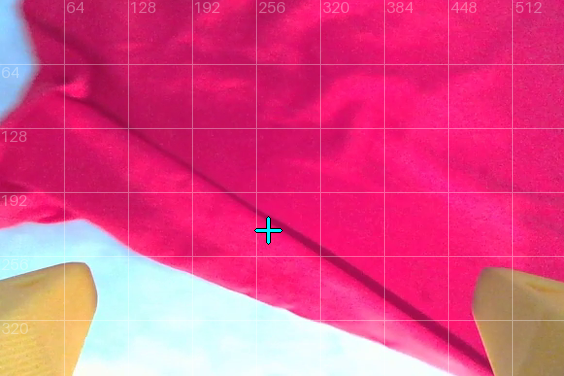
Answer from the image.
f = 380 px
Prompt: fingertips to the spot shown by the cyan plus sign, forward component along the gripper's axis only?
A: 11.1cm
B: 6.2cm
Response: A

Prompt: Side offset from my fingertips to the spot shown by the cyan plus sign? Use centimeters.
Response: 0.9cm left

